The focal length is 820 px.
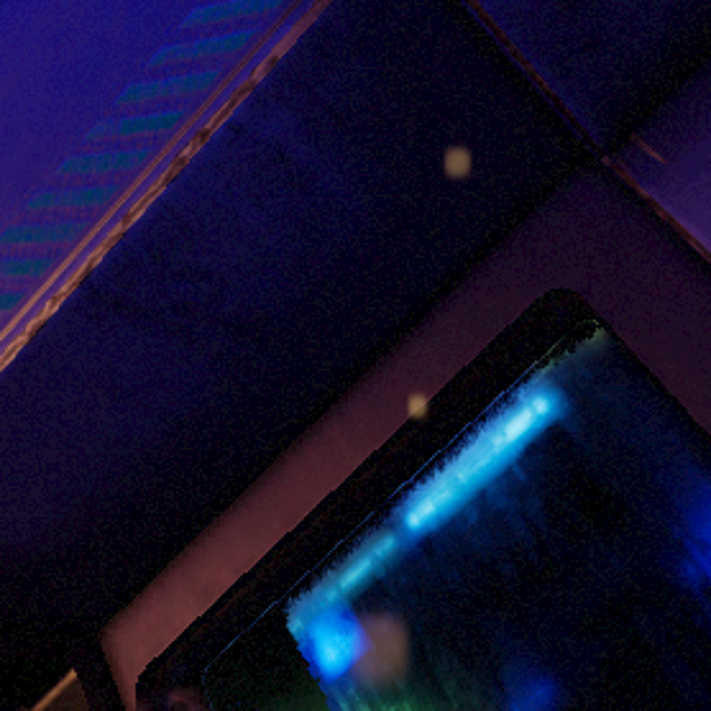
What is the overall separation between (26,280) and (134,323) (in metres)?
0.17

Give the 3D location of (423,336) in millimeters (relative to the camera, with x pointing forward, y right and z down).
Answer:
(1511, 132, -40)

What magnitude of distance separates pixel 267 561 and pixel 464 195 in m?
0.81

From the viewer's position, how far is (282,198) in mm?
1251

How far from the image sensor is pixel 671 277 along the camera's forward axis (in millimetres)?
1270

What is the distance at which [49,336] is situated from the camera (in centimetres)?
129

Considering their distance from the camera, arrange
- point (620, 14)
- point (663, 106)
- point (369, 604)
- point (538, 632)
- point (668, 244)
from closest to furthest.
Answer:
point (620, 14) → point (663, 106) → point (668, 244) → point (538, 632) → point (369, 604)

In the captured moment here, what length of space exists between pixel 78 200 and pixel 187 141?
22 centimetres

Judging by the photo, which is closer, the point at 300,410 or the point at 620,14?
the point at 620,14

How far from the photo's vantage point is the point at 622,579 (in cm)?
141

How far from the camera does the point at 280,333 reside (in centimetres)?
143

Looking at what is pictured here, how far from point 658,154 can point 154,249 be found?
77 cm

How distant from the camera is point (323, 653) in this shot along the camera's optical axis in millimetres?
1716

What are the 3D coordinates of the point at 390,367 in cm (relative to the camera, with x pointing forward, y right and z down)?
(154, 7, 2)

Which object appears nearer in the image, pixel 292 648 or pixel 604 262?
pixel 604 262

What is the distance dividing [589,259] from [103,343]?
80cm

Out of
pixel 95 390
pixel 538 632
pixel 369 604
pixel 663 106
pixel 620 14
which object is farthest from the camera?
pixel 369 604

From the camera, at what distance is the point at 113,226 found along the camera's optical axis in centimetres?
121

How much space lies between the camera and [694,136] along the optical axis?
117 centimetres

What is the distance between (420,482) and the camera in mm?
1661

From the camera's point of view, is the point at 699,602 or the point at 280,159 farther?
the point at 699,602

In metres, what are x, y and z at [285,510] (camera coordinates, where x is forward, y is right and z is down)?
(1.61, -0.13, 0.29)

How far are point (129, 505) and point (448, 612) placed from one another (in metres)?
0.63
